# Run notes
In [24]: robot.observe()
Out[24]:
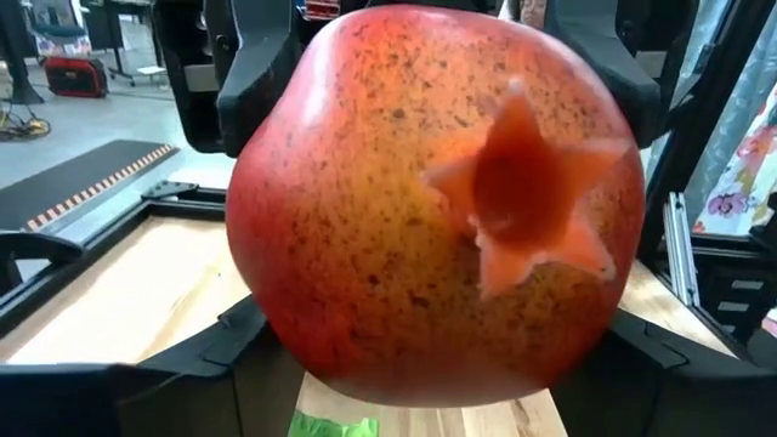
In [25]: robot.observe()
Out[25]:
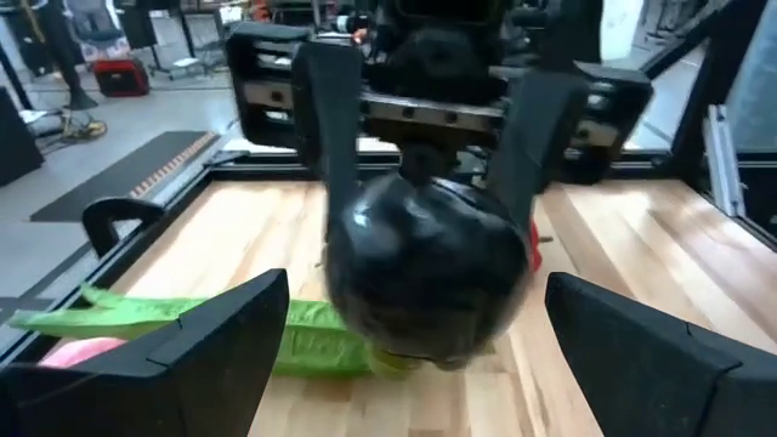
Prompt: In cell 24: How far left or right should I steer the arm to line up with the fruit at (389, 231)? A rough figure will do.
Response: 1 centimeter left

